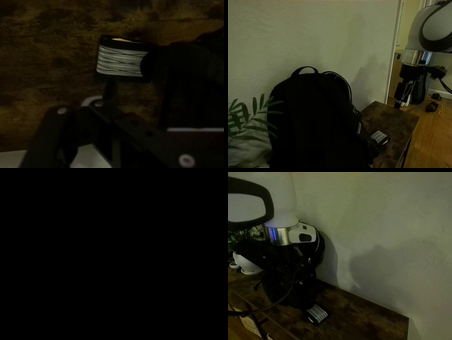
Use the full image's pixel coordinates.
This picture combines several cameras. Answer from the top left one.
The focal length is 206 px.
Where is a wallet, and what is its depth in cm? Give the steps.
Position in the image: (122, 62)
Opposite edges: (97, 52), (154, 63)
Apparent size = sqrt((154 - 97)**2 + (63 - 52)**2) = 58 px
Actual size ~ 11.7 cm
Depth = focal length * actual size / apparent size = 206 * 11.7 / 58 = 41.6 cm
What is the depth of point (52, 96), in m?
0.448
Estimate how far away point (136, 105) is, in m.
0.482
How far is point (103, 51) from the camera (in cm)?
41.5
